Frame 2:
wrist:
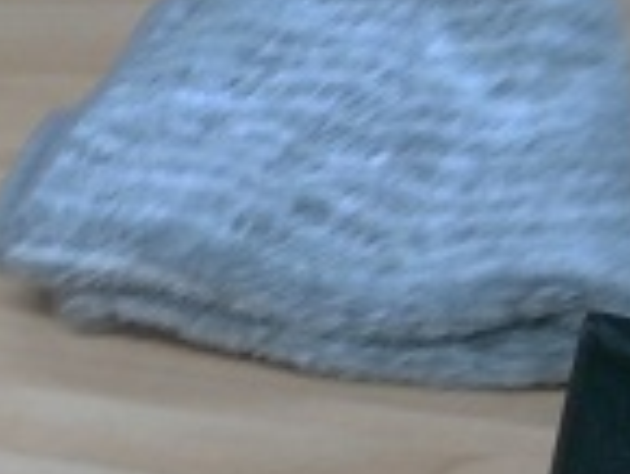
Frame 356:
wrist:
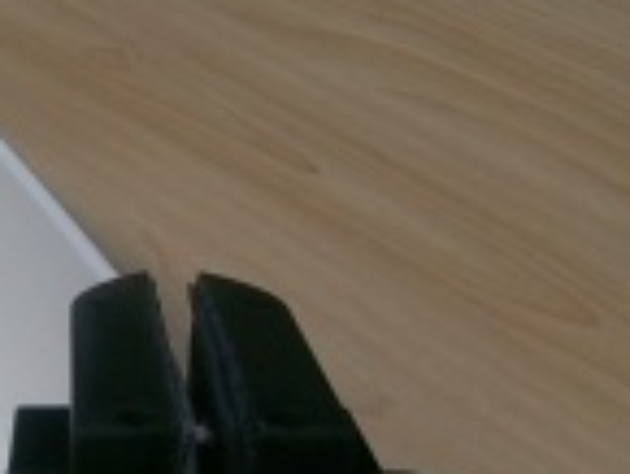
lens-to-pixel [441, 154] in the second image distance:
34 centimeters
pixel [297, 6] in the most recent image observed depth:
39 centimeters
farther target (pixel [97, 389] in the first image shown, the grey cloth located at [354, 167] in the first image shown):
the grey cloth located at [354, 167] in the first image shown
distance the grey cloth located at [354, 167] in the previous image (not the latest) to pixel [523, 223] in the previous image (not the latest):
4 centimeters
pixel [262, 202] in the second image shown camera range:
32 centimeters
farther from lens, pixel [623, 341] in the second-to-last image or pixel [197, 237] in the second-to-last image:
pixel [197, 237] in the second-to-last image
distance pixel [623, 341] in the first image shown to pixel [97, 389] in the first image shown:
15 centimeters
